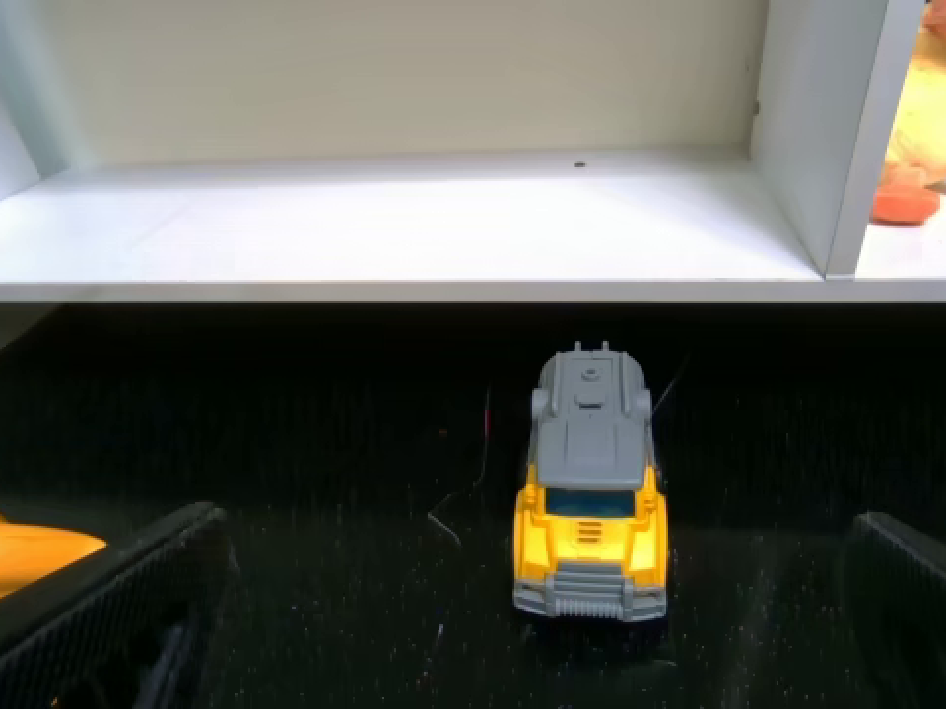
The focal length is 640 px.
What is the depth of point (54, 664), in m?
0.06
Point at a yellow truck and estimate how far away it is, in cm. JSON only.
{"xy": [592, 509], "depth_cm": 23.4}
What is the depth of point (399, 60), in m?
0.43
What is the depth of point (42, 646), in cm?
6.3
